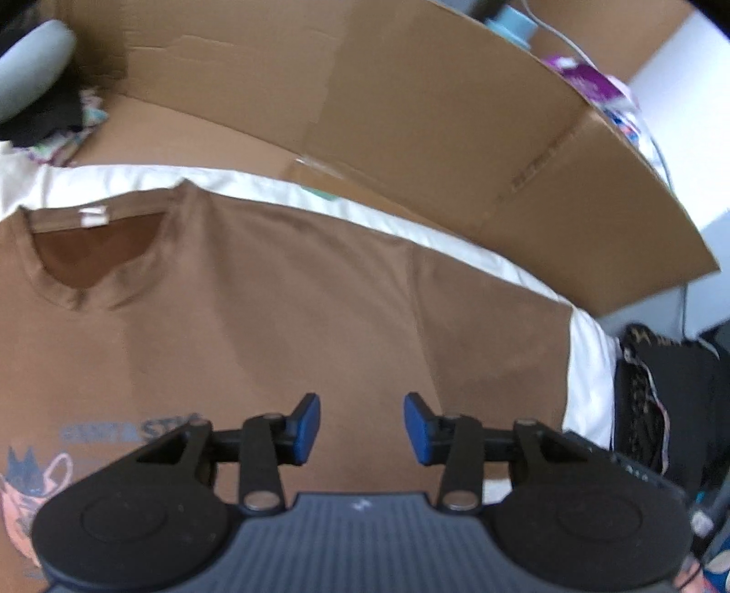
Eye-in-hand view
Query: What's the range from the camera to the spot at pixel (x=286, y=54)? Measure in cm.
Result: Around 21.8 cm.
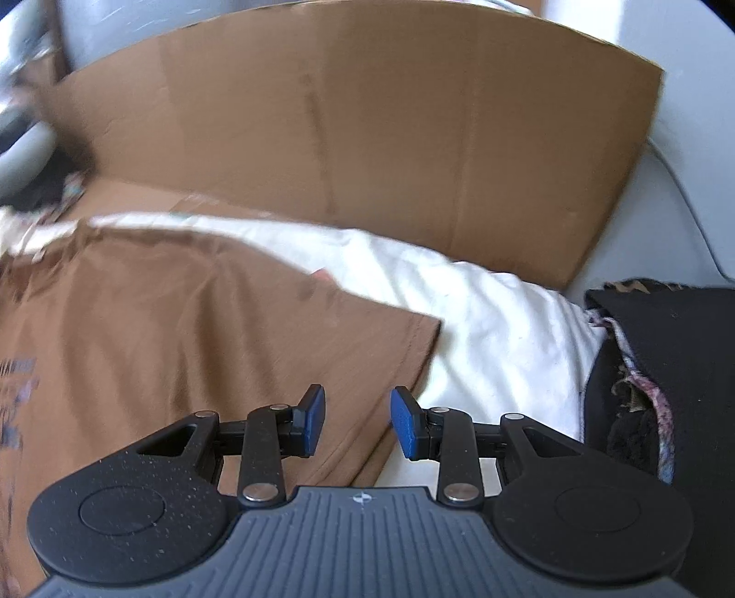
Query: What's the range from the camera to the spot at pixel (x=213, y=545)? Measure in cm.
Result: Around 4.1 cm.
